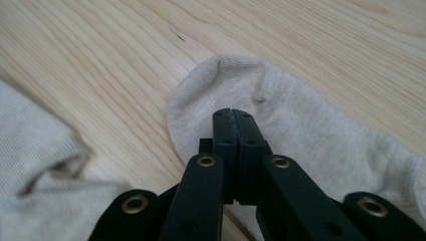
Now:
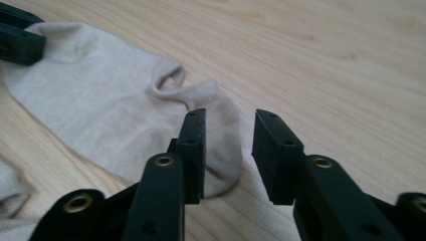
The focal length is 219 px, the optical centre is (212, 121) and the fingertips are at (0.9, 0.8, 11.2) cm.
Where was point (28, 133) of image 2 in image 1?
[80, 92]
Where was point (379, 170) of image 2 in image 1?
out of view
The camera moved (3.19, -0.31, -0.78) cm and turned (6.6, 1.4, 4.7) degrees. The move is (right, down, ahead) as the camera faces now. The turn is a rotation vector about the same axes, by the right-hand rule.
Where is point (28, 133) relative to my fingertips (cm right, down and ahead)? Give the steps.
Match in image 1: (80, 92)
Lens distortion: small
Without the rotation = (80, 92) rotated by (-6.6, -1.4, -4.7) degrees = (72, 128)
Parallax in x = 72 - 28 = 44 px
Pixels from centre = 72 - 212 = -140 px
Depth = (focal length × move right - pixels from centre × move ahead) / parallax = (219 × 3.19 - (-140) × (-0.78)) / 44 = (698.61 - 109.2) / 44 = 589.41 / 44 = 13.4 cm
Right of the camera = (x - centre x) × depth / focal length = (28 - 212) × 13.4 / 219 = -11.3 cm
Down from the camera = (y - centre y) × depth / focal length = (133 - 121) × 13.4 / 219 = 0.7 cm
Offset = (right, down, depth) - fingertips = (-11.3, 0.7, 13.4) - (0.9, 0.8, 11.2) = (-12.2, -0.1, 2.2) cm
Would the fingertips close on that exact spot? no
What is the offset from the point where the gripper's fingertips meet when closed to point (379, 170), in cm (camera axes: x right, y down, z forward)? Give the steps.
Match in image 1: out of view, so can't triangulate
Depth ≈ 11.9 cm
Right of the camera = (x - centre x) × depth / focal length = (379 - 212) × 11.9 / 219 = 9.1 cm
Down from the camera = (y - centre y) × depth / focal length = (170 - 121) × 11.9 / 219 = 2.7 cm
Offset = (right, down, depth) - fingertips = (9.1, 2.7, 11.9) - (0.9, 0.8, 11.2) = (8.2, 1.9, 0.7) cm
Would the fingertips close on that exact spot? no
